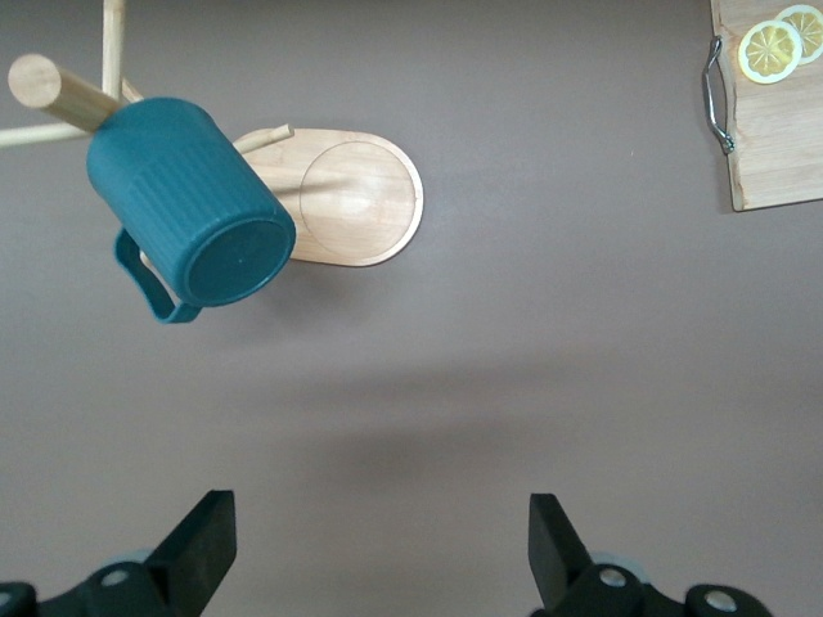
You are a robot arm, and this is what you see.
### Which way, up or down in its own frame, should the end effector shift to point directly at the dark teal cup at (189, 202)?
up

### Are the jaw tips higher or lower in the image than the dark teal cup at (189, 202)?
lower

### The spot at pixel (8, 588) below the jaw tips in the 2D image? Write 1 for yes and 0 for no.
1

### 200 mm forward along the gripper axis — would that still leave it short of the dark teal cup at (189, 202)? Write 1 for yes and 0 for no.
0

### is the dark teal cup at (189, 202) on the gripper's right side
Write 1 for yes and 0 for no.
0

